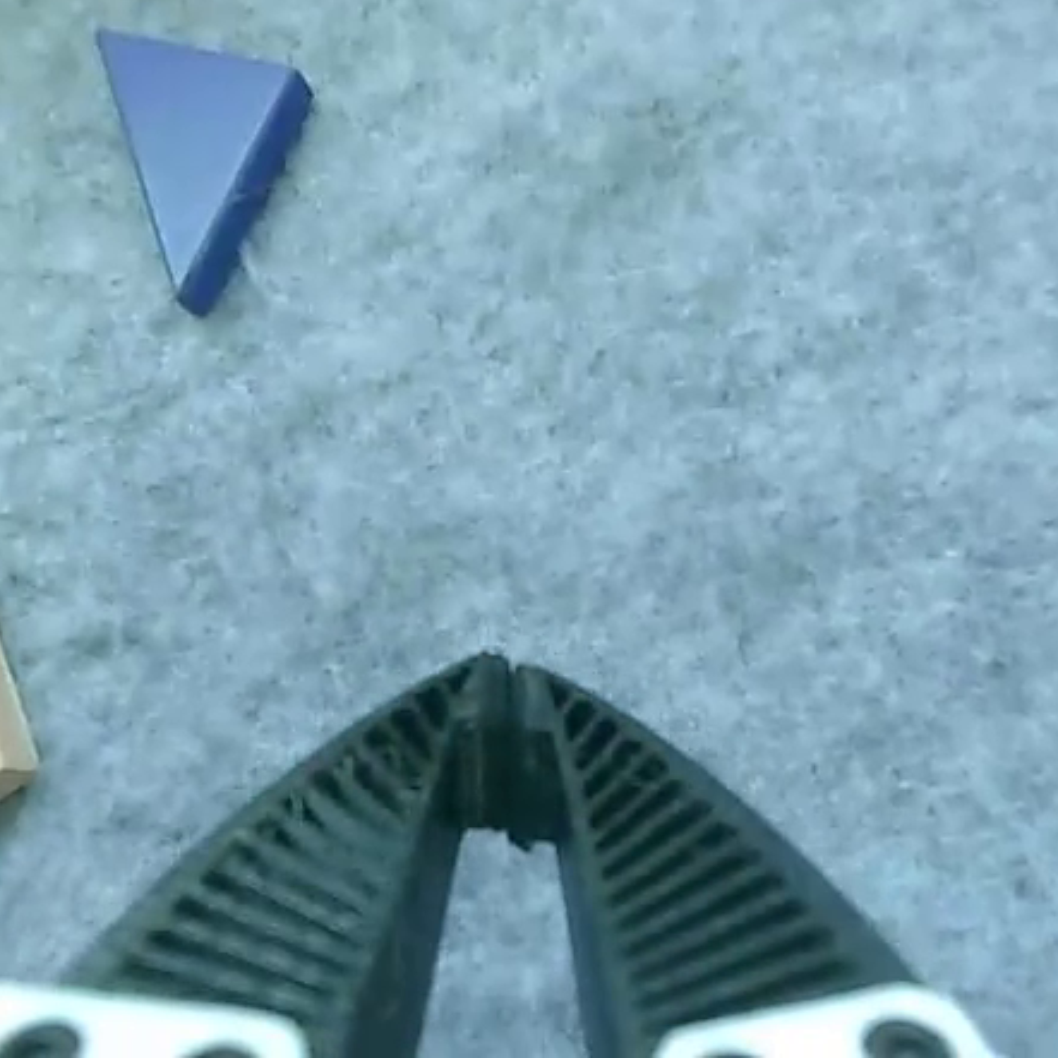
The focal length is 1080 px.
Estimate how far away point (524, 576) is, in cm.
16.1
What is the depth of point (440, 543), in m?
0.165
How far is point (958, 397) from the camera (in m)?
0.155
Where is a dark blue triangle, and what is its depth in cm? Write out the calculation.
Location: (207, 133)
Endpoints: (137, 177), (304, 124)
Apparent size = sqrt((304 - 137)^2 + (177 - 124)^2) = 175 px
Actual size: about 3.1 cm
Depth = focal length * actual size / apparent size = 1080 * 3.1 / 175 = 19.1 cm
